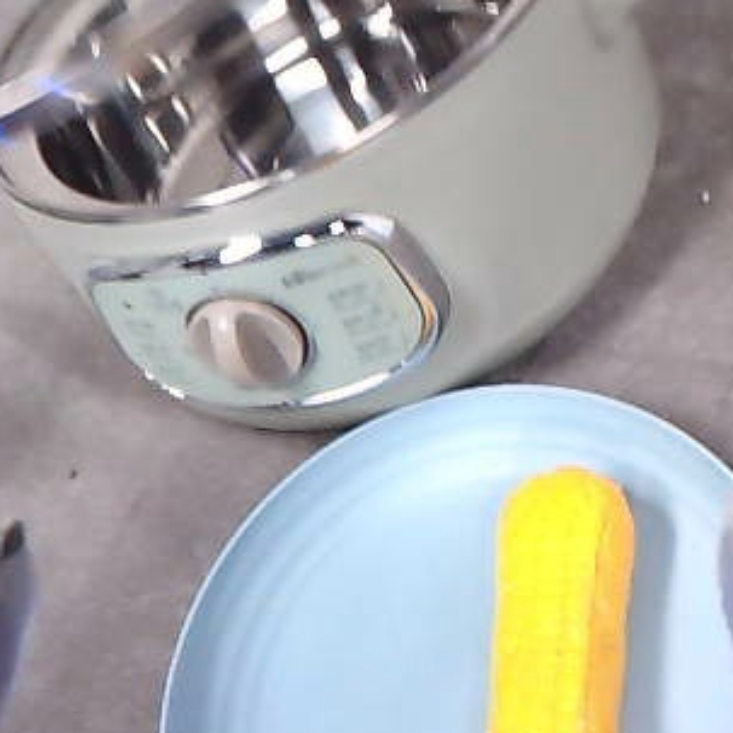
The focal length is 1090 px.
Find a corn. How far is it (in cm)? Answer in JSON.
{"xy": [564, 535], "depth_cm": 31.9}
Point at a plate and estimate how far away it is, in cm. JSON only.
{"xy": [322, 729], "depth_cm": 34.9}
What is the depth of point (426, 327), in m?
0.36
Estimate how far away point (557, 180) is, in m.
0.36
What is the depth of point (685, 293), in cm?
40.9
